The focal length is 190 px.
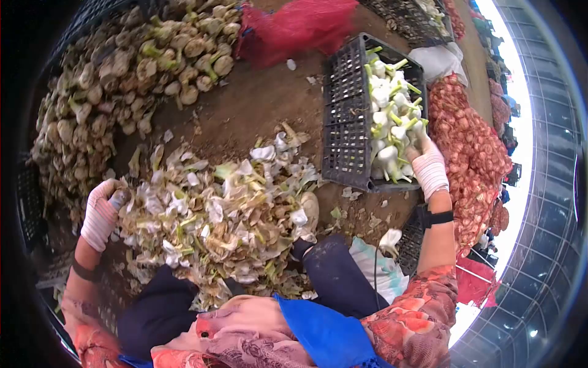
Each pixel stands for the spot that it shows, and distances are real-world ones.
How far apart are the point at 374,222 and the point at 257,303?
2.216ft

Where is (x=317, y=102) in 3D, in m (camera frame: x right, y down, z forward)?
(0.049, -0.293, 0.593)

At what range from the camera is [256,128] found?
54.1 centimetres

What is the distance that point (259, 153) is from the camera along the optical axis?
540 mm

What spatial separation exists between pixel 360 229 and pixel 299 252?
1.132 ft

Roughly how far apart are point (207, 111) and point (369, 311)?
64.4cm

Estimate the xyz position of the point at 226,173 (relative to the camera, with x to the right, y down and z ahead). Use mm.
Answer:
(-213, -43, 497)

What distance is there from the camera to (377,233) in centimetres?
83.8

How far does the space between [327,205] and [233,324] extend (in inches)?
21.61

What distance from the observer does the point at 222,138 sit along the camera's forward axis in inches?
19.96

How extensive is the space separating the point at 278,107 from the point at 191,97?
272 mm

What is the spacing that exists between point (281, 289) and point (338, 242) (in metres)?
0.32

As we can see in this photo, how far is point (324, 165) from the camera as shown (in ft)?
2.08

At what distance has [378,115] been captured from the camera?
1.358 feet

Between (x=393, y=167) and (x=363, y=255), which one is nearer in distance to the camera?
(x=393, y=167)

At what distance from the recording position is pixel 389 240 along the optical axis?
1.706 feet

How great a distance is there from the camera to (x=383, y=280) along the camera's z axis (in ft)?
2.03

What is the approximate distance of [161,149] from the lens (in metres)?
0.42

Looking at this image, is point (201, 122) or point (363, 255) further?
point (363, 255)

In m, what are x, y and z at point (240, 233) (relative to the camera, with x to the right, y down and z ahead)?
(-0.176, 0.126, 0.500)
